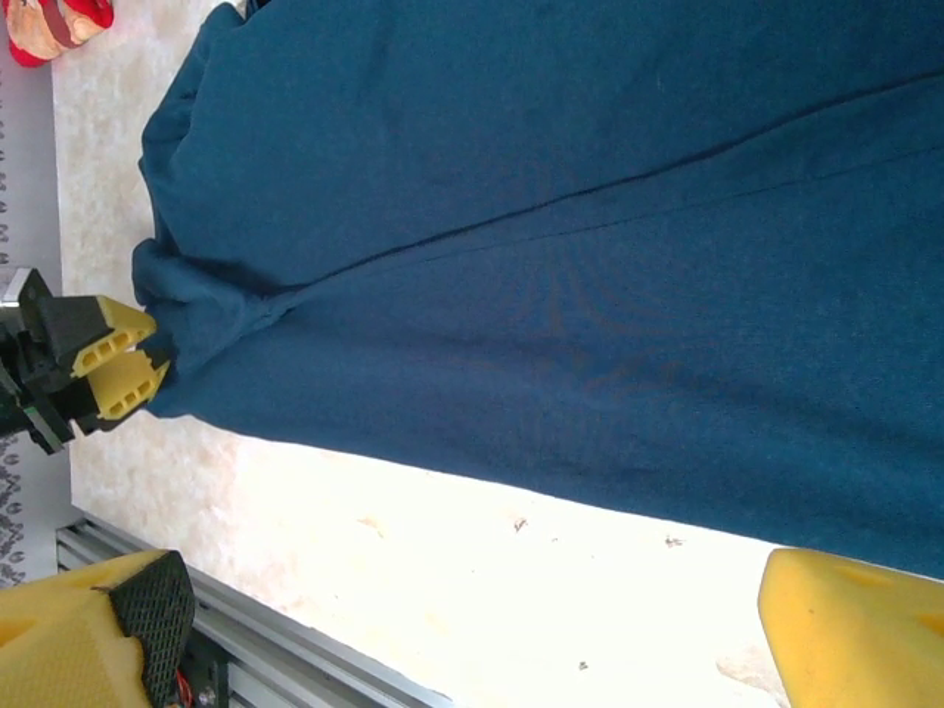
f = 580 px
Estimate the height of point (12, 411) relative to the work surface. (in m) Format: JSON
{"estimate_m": 0.125}

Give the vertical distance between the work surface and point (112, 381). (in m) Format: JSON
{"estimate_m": 0.063}

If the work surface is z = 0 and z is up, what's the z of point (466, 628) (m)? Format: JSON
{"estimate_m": 0.000}

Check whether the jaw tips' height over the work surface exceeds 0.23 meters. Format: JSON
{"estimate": false}

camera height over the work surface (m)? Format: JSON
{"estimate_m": 0.223}

